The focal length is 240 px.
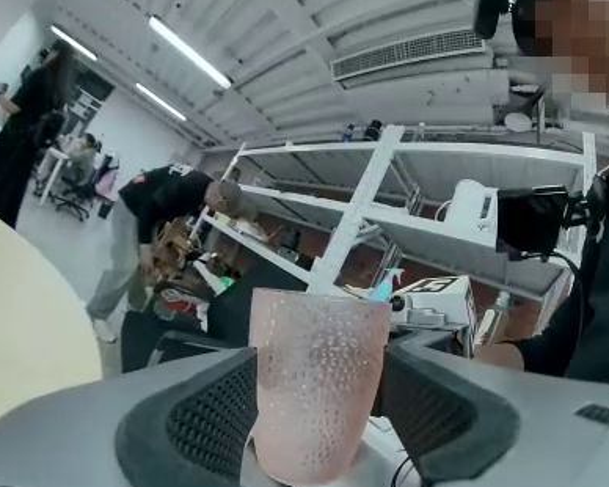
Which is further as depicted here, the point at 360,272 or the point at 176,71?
the point at 176,71

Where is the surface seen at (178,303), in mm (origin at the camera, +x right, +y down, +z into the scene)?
(-865, 417, 1516)

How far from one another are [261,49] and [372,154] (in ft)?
6.817

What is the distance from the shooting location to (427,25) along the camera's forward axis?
1201mm

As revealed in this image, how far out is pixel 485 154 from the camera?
849 mm

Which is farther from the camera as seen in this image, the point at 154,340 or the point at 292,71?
the point at 292,71

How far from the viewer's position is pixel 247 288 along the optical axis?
1.257m

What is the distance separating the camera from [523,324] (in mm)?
961

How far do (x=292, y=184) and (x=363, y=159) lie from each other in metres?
1.368

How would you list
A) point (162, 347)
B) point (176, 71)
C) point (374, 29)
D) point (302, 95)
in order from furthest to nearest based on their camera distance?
point (176, 71)
point (302, 95)
point (374, 29)
point (162, 347)

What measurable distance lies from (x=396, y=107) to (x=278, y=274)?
170.7 cm

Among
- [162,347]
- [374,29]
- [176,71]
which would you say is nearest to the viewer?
[162,347]

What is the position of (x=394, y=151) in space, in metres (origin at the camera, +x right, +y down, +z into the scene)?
(0.498, -0.510, 1.203)

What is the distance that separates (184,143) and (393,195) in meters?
5.525

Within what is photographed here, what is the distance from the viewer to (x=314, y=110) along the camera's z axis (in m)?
2.957

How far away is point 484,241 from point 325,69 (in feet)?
6.620

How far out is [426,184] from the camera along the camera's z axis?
1408 mm

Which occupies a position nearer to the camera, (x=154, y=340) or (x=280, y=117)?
(x=154, y=340)

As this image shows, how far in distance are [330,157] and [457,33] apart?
1226 mm

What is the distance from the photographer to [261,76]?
8.894 ft

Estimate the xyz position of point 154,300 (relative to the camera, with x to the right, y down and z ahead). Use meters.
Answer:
(-0.810, 0.314, 1.165)

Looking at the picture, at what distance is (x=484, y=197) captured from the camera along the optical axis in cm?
86.2

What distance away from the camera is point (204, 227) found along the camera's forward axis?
3.330 metres
